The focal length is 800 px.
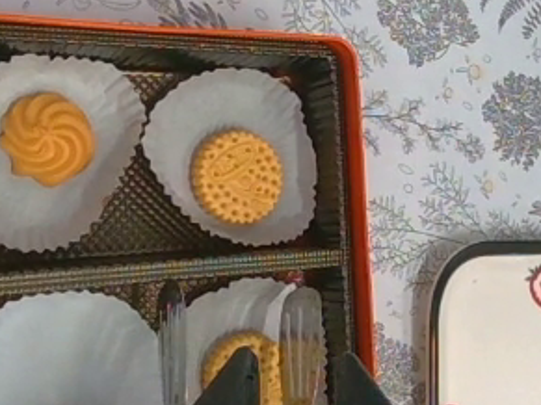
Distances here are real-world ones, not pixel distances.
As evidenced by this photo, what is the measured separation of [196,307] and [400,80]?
187 millimetres

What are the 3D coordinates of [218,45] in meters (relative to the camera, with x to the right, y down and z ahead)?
(-0.024, -0.073, 0.383)

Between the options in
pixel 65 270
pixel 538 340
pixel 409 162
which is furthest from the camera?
pixel 538 340

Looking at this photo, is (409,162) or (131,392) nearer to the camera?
(131,392)

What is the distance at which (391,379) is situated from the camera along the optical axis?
463 mm

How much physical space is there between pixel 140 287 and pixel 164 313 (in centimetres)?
1.8

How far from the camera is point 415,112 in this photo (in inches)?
18.92

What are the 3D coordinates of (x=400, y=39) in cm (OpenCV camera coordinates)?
(7.8, -9.6, 47.9)

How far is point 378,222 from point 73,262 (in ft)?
0.588

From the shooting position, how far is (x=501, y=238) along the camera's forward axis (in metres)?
0.506

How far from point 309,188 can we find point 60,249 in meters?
0.130

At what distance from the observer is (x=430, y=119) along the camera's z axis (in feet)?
1.591

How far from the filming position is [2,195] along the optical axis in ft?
1.179

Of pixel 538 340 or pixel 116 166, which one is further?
pixel 538 340

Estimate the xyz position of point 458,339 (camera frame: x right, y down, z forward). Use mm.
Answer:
(116, 84, 483)

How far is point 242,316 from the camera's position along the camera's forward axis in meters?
0.407

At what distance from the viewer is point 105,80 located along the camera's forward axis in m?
0.379

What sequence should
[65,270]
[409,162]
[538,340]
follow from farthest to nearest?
1. [538,340]
2. [409,162]
3. [65,270]

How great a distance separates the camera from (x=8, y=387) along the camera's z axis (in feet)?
1.163

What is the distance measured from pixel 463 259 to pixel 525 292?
0.215 ft

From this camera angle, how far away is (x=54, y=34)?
13.93 inches

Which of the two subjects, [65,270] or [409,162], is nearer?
[65,270]
